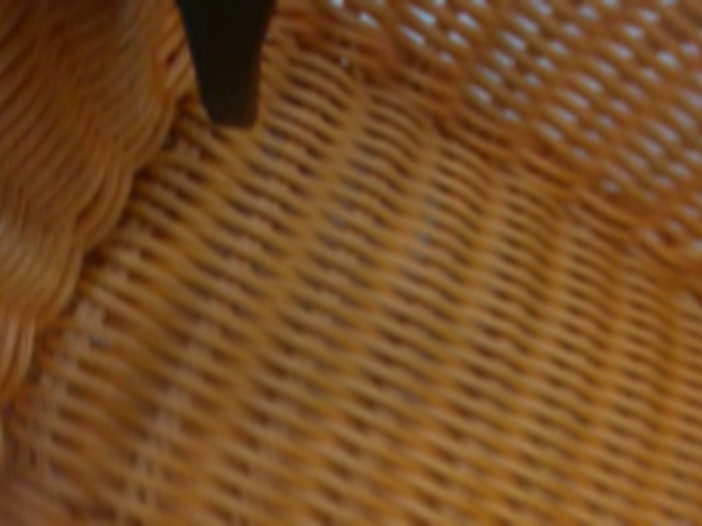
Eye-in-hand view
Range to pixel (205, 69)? 103 mm.
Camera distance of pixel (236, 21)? 91 mm.
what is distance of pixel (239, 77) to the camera 105 mm.
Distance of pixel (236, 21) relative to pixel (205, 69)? 13 mm.
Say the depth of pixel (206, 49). 98 mm.
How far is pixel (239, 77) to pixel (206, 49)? 8 mm.
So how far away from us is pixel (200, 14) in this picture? 90 mm.
